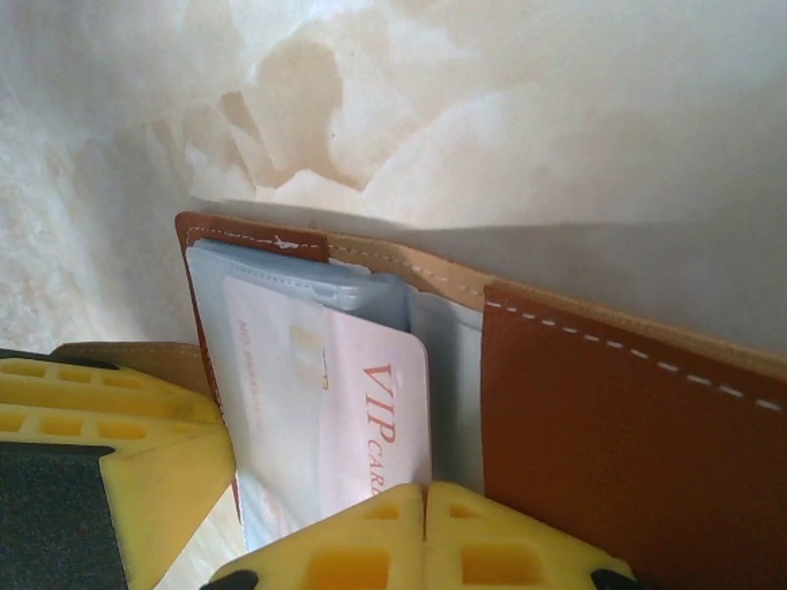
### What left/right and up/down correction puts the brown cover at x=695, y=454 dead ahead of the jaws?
30 mm to the right, then 32 mm up.

